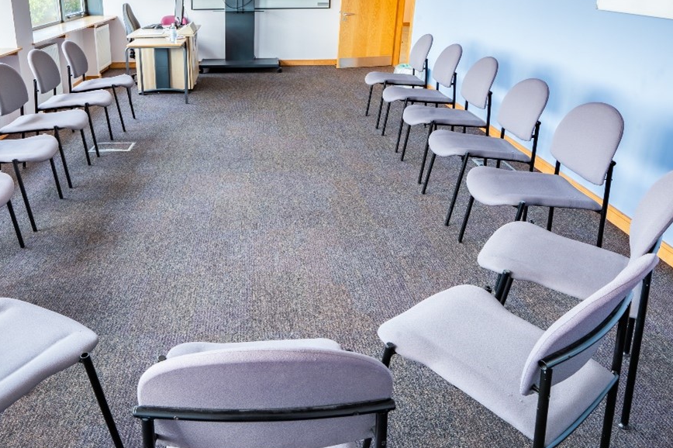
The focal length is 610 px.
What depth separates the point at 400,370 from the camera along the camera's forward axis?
2.38m

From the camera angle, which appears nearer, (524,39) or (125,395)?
(125,395)

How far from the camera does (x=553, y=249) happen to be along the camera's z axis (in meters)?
2.32

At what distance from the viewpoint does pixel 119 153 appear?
482cm

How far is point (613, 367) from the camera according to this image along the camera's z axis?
1808 millimetres

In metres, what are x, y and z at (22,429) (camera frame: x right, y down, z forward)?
(-1.04, 0.69, 1.92)

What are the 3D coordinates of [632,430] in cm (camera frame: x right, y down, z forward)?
(98, 69, 215)

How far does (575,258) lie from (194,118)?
4.58m

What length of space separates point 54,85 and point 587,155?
3.70 meters

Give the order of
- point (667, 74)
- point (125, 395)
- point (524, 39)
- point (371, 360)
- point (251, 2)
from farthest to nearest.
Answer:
point (251, 2) > point (524, 39) > point (667, 74) > point (125, 395) > point (371, 360)

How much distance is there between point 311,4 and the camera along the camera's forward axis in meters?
9.03

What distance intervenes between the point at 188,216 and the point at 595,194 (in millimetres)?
2589

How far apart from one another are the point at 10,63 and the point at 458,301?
490 cm

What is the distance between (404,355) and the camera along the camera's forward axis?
1686 millimetres

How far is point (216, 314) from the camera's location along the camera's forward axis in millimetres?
2649

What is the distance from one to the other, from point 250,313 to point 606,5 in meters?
2.89

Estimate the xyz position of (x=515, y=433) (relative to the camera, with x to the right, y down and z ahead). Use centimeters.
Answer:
(59, 70, 210)

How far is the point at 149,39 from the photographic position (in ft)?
21.9

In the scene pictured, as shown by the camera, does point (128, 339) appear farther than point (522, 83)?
No

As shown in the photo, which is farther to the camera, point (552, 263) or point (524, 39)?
point (524, 39)

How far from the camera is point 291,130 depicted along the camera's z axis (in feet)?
18.8

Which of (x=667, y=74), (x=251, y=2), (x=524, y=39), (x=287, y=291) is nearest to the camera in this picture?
(x=287, y=291)

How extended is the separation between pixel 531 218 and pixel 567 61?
1.21 metres
